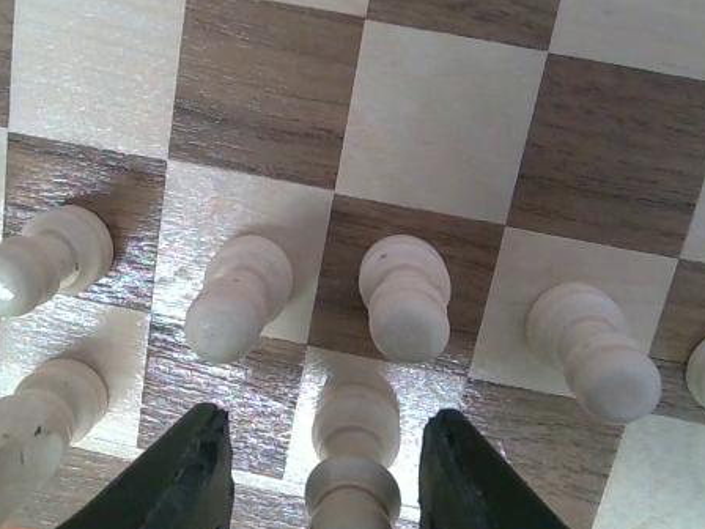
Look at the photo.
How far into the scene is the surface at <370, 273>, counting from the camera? 10.5 cm
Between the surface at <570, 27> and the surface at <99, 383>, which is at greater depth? The surface at <99, 383>
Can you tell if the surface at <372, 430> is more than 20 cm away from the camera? No
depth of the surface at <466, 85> 10.2 cm
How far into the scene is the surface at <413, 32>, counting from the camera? 10.0 cm
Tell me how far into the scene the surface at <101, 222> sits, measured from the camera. 11.1 cm
